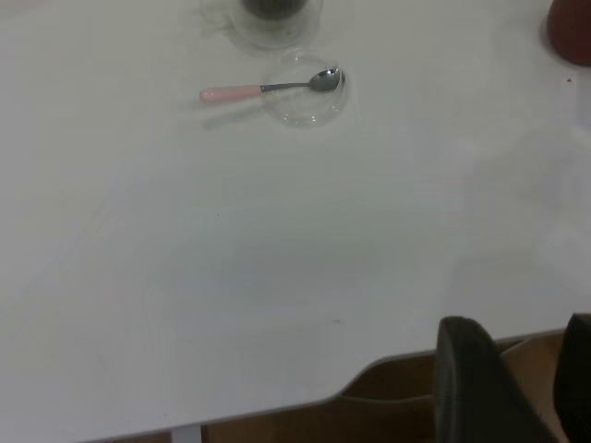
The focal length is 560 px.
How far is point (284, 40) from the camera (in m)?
0.602
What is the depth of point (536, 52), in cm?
58.6
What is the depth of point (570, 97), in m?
0.561
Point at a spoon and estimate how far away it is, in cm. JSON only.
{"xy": [325, 82], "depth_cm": 57.7}
